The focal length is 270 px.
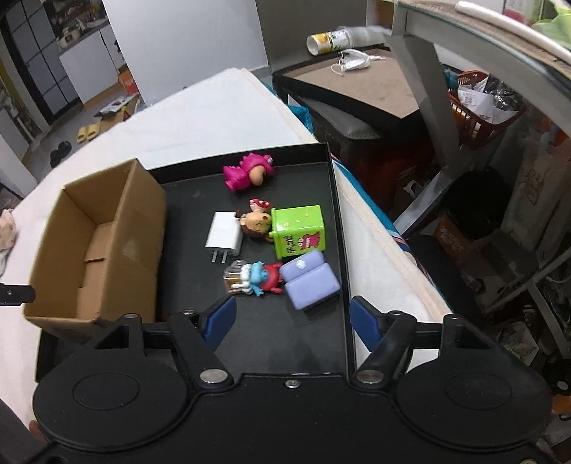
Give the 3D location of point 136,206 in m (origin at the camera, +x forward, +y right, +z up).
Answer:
(0.254, -0.171, 0.033)

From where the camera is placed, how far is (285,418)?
0.044 meters

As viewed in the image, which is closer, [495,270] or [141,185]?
[141,185]

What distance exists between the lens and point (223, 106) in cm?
48.7

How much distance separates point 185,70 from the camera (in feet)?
4.069

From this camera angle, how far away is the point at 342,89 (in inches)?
20.24

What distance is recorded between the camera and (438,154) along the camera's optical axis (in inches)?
18.19

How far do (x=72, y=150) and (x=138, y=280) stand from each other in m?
2.026

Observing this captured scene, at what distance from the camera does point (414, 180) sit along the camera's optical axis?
646 mm

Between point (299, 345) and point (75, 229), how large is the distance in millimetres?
349

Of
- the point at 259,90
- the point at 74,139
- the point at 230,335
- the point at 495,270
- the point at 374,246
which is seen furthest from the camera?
the point at 74,139

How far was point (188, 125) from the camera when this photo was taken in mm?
471

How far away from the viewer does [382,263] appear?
26.7cm

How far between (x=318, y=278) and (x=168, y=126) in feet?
1.541

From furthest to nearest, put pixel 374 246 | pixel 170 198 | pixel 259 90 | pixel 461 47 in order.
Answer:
1. pixel 259 90
2. pixel 170 198
3. pixel 374 246
4. pixel 461 47

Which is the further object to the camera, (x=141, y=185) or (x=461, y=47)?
(x=141, y=185)

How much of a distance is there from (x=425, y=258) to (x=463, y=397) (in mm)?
562

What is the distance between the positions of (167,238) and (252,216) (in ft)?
0.425

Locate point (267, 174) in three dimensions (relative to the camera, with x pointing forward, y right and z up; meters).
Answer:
(0.334, -0.032, 0.080)

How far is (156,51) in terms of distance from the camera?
41.84 inches

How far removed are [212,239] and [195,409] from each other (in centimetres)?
25.8

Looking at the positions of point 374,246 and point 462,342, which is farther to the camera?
point 374,246

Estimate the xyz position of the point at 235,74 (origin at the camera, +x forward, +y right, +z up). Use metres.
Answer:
(0.567, -0.143, 0.407)
